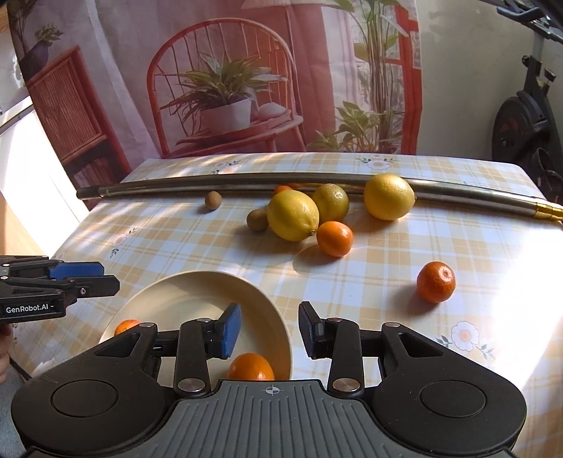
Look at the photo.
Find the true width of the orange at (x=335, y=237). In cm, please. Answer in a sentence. The true width of the orange at (x=335, y=237) is 3.9 centimetres.
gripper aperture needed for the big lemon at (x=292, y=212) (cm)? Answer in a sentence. The real-world width of the big lemon at (x=292, y=212) is close to 5.5 centimetres.
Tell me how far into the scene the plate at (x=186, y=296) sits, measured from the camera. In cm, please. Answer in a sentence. The plate at (x=186, y=296) has a depth from the camera of 26.7 centimetres.
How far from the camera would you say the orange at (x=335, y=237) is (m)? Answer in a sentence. The distance between the lens and the orange at (x=335, y=237) is 0.263 metres.
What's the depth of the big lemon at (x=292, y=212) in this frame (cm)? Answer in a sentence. The depth of the big lemon at (x=292, y=212) is 27.5 centimetres.
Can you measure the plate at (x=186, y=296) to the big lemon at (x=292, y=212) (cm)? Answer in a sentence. The real-world distance between the plate at (x=186, y=296) and the big lemon at (x=292, y=212) is approximately 14.3 centimetres.
